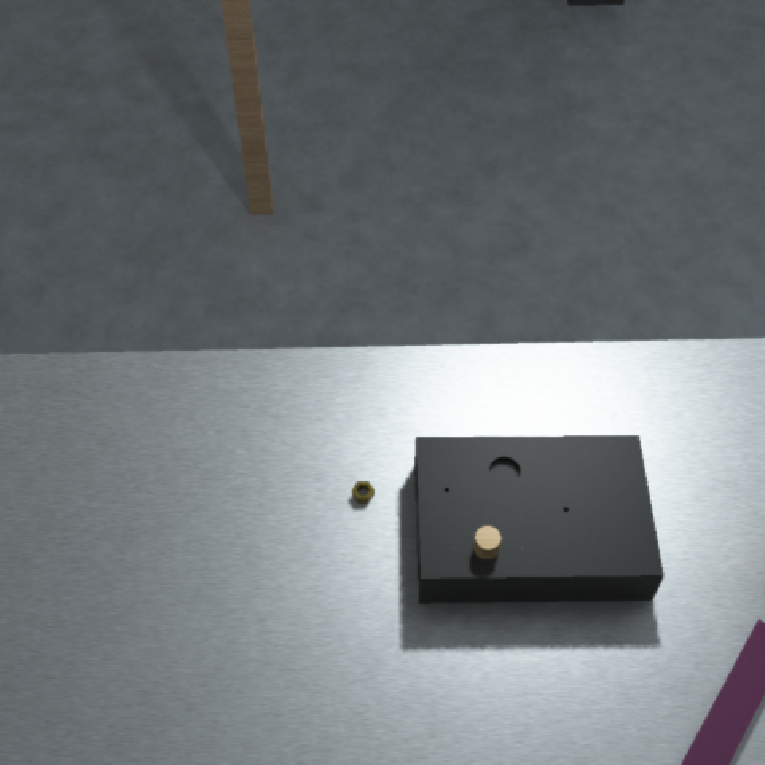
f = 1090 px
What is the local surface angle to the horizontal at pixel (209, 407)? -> 0°
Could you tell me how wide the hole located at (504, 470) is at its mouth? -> 2.5 cm
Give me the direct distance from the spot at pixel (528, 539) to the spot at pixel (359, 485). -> 15.0 cm
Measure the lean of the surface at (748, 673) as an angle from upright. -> 90°
